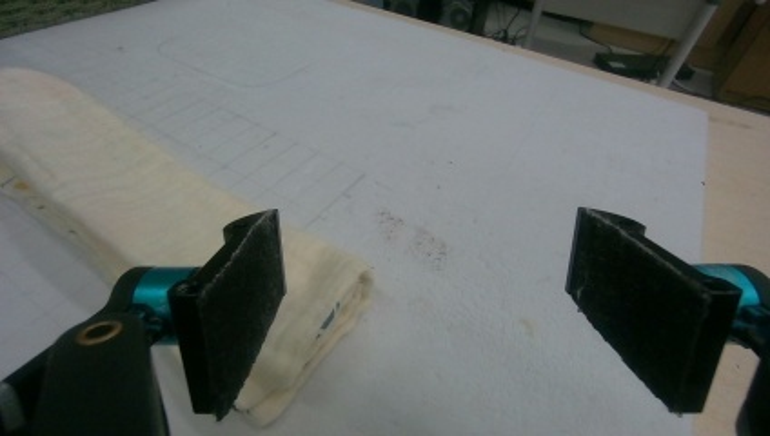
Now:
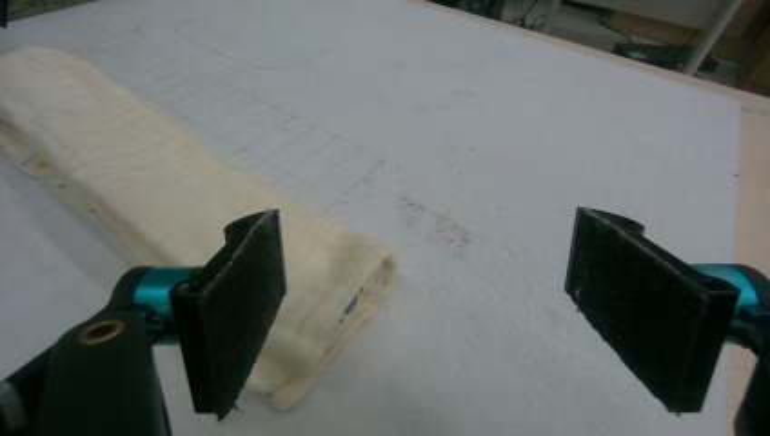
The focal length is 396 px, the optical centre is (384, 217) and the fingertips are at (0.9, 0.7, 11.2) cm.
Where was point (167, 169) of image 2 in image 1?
[149, 189]
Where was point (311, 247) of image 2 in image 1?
[290, 264]
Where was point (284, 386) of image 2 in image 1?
[263, 401]
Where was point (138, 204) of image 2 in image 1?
[119, 224]
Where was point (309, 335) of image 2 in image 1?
[287, 351]
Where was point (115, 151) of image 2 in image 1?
[95, 172]
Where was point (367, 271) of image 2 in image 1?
[345, 286]
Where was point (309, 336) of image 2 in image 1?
[287, 352]
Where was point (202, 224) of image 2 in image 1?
[183, 243]
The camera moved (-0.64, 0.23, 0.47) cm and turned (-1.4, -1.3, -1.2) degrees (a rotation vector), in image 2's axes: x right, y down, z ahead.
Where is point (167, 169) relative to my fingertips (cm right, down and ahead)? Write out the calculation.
In image 1: (149, 189)
Lens distortion: small
Corrected for the turn = (149, 189) rotated by (1.4, 1.3, 1.2) degrees = (161, 175)
Disparity in x = 161 - 167 = -6 px, too small to triangulate
Estimated depth ≈ 20.5 cm
Right of the camera = (x - centre x) × depth / focal length = (167 - 384) × 20.5 / 396 = -11.2 cm
Down from the camera = (y - centre y) × depth / focal length = (169 - 217) × 20.5 / 396 = -2.5 cm
Offset = (right, down, depth) - fingertips = (-11.2, -2.5, 20.5) - (0.9, 0.7, 11.2) = (-12.1, -3.2, 9.3) cm
Would closing now pinch that exact spot? no
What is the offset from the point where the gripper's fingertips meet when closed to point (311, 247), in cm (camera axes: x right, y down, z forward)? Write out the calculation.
In image 1: (290, 264)
Lens distortion: small
Corrected for the turn = (290, 264) rotated by (1.4, 1.3, 1.2) degrees = (299, 252)
Disparity in x = 299 - 311 = -12 px
Pixels from centre = 299 - 384 = -85 px
Depth = (focal length × move right - pixels from centre × move ahead) / disparity = (396 × (-0.64) - (-85) × 0.47) / (-12) = (-253.44 - (-39.95)) / (-12) = -213.49 / (-12) = 17.8 cm
Right of the camera = (x - centre x) × depth / focal length = (311 - 384) × 17.8 / 396 = -3.3 cm
Down from the camera = (y - centre y) × depth / focal length = (247 - 217) × 17.8 / 396 = 1.3 cm
Offset = (right, down, depth) - fingertips = (-3.3, 1.3, 17.8) - (0.9, 0.7, 11.2) = (-4.2, 0.6, 6.6) cm
Would closing now pinch that exact spot? no
